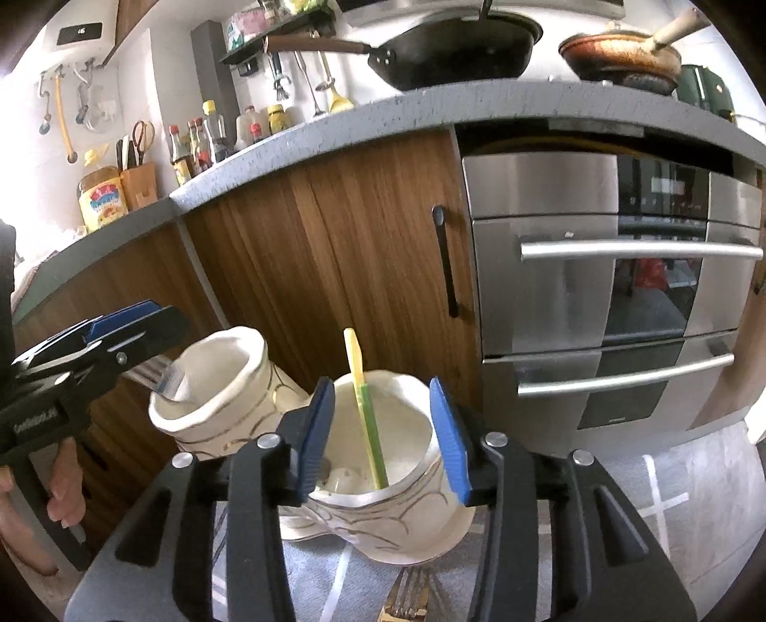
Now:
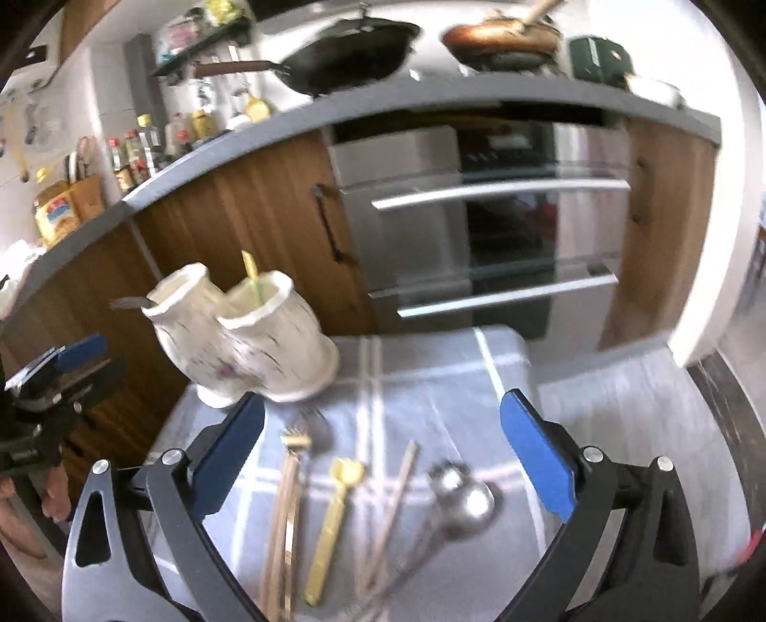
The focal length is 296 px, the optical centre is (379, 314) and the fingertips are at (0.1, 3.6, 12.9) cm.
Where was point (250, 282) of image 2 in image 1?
[352, 375]
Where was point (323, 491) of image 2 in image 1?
out of view
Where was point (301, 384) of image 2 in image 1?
[418, 545]
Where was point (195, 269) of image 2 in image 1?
[253, 340]
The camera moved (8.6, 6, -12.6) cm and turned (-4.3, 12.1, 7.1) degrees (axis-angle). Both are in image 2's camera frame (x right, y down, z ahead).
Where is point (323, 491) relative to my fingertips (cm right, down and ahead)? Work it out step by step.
Same point in image 1: out of view, so can't triangulate
Estimated depth ≈ 21.4 cm
Right of the camera ≈ -4.7 cm
Down from the camera ≈ 15.0 cm
From the fingertips = (right, down, depth) − fingertips = (-4.7, 15.0, 21.4) − (0.1, 3.6, 12.9) = (-4.8, 11.4, 8.5) cm
Would closing now pinch that exact spot? no
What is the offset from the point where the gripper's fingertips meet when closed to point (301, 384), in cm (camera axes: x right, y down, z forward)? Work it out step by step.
Same point in image 1: (418, 545)
Lens distortion: too large to triangulate
Estimated depth ≈ 28.0 cm
Right of the camera ≈ -7.7 cm
Down from the camera ≈ 7.0 cm
From the fingertips = (right, down, depth) − fingertips = (-7.7, 7.0, 28.0) − (0.1, 3.6, 12.9) = (-7.8, 3.4, 15.1) cm
Would closing now pinch that exact spot? no
